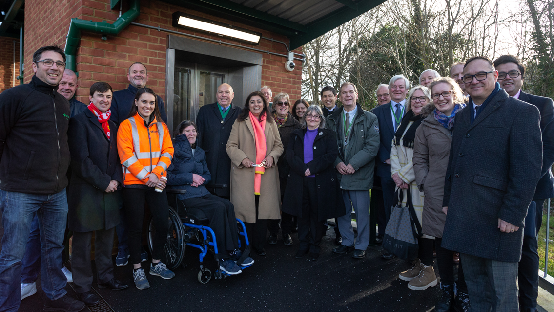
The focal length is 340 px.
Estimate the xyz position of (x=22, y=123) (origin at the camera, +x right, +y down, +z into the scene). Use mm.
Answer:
(-1914, -244, 2572)

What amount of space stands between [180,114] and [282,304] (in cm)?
335

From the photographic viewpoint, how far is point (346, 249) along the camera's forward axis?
440cm

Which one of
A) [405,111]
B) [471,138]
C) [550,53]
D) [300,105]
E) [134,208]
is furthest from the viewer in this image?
[550,53]

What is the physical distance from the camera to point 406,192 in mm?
3520

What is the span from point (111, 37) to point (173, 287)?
2.90 meters

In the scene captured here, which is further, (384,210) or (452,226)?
(384,210)

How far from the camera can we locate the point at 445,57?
10.9 m

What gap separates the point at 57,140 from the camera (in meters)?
2.73

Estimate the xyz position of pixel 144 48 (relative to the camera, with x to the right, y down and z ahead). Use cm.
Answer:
(-166, -134, 428)

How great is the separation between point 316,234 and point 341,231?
1.43 feet

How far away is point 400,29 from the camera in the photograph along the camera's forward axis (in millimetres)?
12062

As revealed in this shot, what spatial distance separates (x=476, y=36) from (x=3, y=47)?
43.8 ft

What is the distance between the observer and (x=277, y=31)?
546 cm

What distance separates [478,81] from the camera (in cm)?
229

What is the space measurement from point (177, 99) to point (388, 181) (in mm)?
3291

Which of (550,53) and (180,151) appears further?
(550,53)

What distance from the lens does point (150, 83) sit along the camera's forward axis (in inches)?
170

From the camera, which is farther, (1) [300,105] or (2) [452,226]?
(1) [300,105]

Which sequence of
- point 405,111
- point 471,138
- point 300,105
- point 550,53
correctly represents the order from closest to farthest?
point 471,138 < point 405,111 < point 300,105 < point 550,53

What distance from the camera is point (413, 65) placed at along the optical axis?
44.1 ft

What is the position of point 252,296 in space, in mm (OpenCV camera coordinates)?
(-235, 1325, 3227)

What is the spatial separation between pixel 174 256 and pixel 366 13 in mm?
13303
